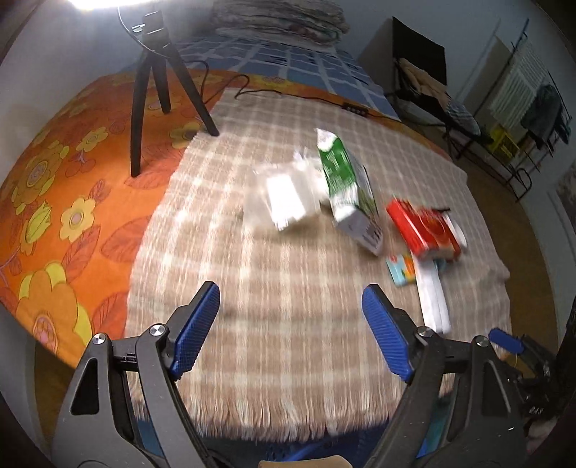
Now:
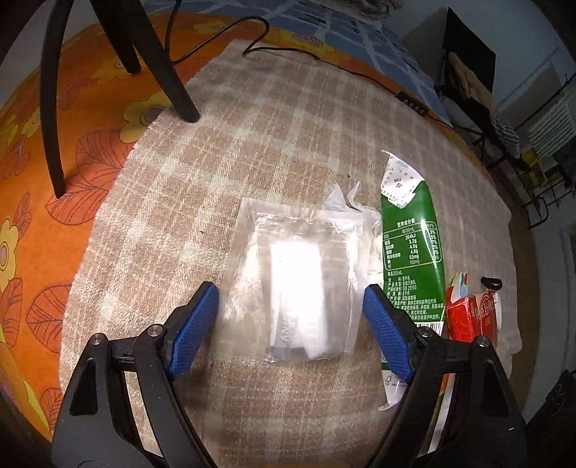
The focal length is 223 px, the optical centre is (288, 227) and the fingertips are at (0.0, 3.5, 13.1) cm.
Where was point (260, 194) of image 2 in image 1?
[259, 163]
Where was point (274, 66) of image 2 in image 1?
[254, 102]
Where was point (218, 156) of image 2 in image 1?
[235, 149]
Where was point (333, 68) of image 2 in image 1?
[291, 97]
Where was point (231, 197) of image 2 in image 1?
[245, 165]
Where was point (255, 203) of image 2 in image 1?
[257, 167]
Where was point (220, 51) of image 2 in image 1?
[220, 96]
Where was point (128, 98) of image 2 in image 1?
[170, 126]
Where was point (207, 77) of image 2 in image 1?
[217, 113]
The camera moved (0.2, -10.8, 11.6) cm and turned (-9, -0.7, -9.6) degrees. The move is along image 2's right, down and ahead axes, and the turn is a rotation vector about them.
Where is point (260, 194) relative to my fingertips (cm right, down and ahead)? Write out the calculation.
In image 1: (259, 163)
Lens distortion: too large to triangulate
Depth ~ 14.3 cm
Right of the camera = (x - centre x) * depth / focal length = (260 - 288) * 14.3 / 223 = -1.8 cm
Down from the camera = (y - centre y) * depth / focal length = (194 - 227) * 14.3 / 223 = -2.1 cm
From the fingertips = (right, down, depth) - fingertips = (-1.8, -2.1, 14.3) - (0.0, 3.5, 13.1) = (-1.8, -5.6, 1.2) cm
Would the fingertips close on that exact spot? no
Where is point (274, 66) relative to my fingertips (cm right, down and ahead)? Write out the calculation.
In image 1: (254, 102)
Lens distortion: too large to triangulate
Depth ~ 20.1 cm
Right of the camera ~ -1.6 cm
Down from the camera ~ -18.1 cm
From the fingertips = (right, down, depth) - fingertips = (-1.6, -18.1, 20.1) - (0.0, 3.5, 13.1) = (-1.6, -21.6, 7.0) cm
Would the fingertips close on that exact spot? no
